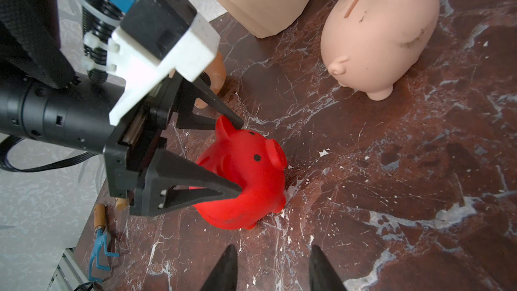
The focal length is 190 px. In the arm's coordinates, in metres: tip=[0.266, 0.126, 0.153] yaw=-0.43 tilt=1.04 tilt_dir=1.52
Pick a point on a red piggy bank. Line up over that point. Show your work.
Red piggy bank: at (258, 177)
Spot straight below the gripper: (347, 250)
Error right in the image ~ -0.058 m
Error up in the image ~ 0.061 m
Image right, in the arm's axes = (cos(yaw), sin(yaw)) = (cos(-0.43), sin(-0.43)) = (0.909, -0.417)
Image up, in the arm's axes = (-sin(yaw), cos(yaw)) = (0.417, 0.909)
Move = error right * image right + error up * image up = -0.058 * (0.909, -0.417) + 0.061 * (0.417, 0.909) = (-0.027, 0.080) m
New position = tip + move = (0.266, 0.126) + (-0.027, 0.080) = (0.239, 0.206) m
Distance to move = sqrt((-0.027)**2 + 0.080**2) = 0.084 m
Lined up before moving (within 0.02 m)? 0.084 >= 0.02, so no
